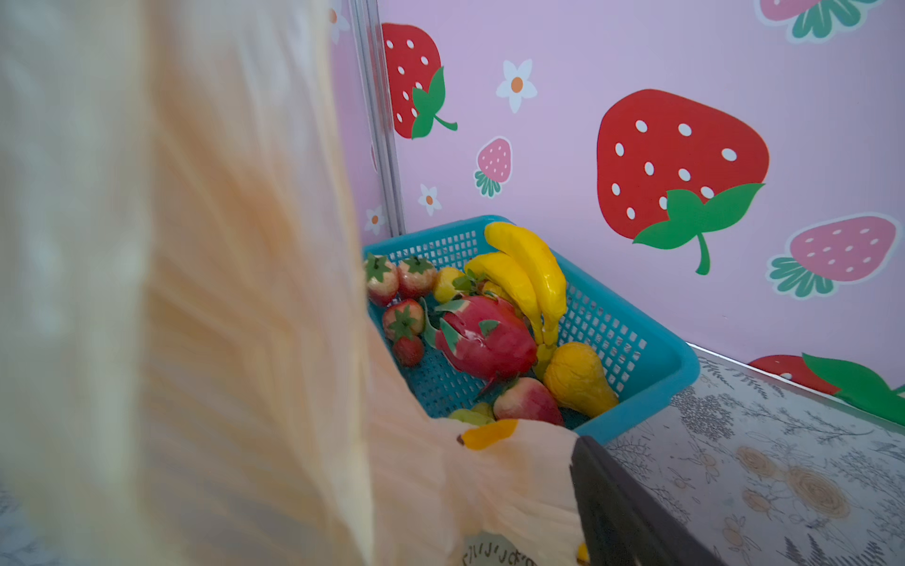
Q: To approach the yellow-orange pear from its side facing toward the gripper, should you come in from the left or right, in the camera's view?
A: Left
Q: Which answer, right or left, is the mistaken side of the gripper where the pink-red dragon fruit at (x=484, y=343) sits in the camera view?
A: Left
